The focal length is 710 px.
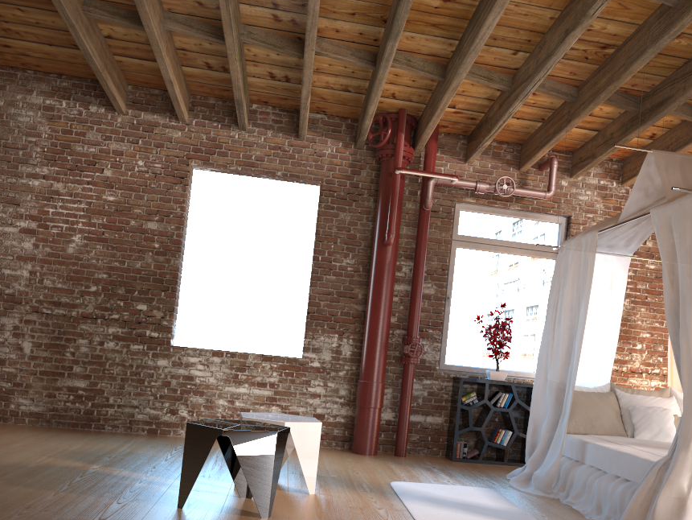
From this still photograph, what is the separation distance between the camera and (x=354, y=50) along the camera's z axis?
601 cm

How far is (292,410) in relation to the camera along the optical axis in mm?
7092

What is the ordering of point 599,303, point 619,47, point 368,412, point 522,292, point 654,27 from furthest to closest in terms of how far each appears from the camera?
point 522,292 → point 368,412 → point 599,303 → point 619,47 → point 654,27

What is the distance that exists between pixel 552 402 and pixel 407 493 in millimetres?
1571

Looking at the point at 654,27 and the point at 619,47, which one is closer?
the point at 654,27

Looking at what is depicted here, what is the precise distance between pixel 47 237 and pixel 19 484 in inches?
131

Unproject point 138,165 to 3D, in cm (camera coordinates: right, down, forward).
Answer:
(-202, -91, 727)

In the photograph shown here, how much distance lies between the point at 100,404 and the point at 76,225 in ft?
5.71

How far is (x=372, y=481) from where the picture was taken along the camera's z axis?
5.35 m

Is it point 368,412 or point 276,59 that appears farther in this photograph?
point 368,412

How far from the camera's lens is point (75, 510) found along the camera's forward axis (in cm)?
375

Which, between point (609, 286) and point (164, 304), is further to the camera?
point (164, 304)

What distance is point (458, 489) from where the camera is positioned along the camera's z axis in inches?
207

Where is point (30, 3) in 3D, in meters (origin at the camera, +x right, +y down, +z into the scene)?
(-2.45, -1.97, 5.99)

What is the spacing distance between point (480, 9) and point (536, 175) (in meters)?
2.90

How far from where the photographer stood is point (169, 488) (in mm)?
4514

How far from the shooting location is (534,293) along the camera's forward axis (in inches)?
297

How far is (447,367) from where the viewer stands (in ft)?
24.1

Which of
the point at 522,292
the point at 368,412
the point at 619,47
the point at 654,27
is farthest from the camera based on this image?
the point at 522,292

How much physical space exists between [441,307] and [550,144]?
194 centimetres

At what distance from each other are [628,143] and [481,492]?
405cm

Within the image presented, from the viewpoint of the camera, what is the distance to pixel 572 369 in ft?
18.0

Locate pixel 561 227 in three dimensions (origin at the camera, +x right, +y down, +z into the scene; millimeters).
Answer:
(2343, -358, 7649)
